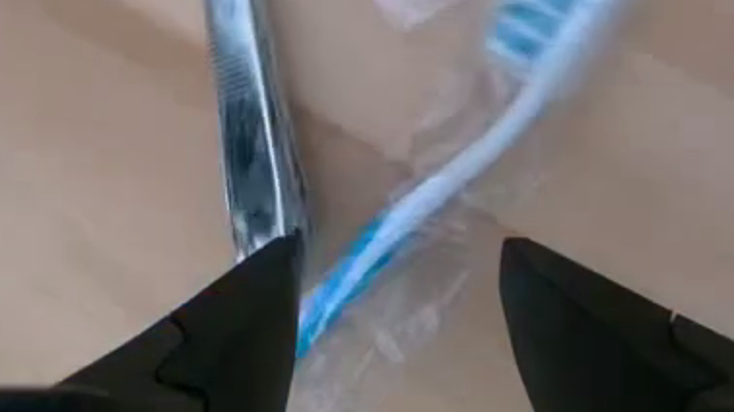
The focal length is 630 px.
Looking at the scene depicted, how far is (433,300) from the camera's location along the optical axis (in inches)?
5.79

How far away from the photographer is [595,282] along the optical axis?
8.6 cm

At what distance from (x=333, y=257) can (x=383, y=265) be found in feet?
0.043

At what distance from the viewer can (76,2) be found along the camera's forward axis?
0.161m

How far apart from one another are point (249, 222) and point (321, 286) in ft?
0.074

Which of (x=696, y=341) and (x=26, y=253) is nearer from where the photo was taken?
(x=696, y=341)

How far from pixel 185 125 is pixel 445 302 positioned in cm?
7.8

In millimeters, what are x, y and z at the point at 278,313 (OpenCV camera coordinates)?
(-12, 15, 88)

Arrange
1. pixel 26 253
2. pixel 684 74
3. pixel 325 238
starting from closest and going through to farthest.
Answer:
pixel 684 74 < pixel 325 238 < pixel 26 253

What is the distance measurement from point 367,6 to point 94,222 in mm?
93

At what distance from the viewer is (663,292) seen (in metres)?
0.135

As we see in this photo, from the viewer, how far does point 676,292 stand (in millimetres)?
134

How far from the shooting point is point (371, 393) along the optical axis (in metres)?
0.153

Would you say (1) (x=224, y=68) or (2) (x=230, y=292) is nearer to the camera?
(2) (x=230, y=292)

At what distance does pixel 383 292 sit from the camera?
150 millimetres

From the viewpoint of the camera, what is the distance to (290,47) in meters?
0.148

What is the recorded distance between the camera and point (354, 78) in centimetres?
14.5

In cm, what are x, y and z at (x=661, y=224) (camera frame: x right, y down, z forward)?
(6.1, 0.4, 13.3)

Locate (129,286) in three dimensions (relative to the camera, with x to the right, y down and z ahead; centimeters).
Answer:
(-6.3, 2.1, 16.7)

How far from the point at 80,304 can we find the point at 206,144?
5.9 cm

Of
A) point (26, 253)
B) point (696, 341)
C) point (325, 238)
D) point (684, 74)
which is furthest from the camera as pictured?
point (26, 253)

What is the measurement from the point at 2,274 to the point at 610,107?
0.546 ft

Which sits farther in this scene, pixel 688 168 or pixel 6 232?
pixel 6 232
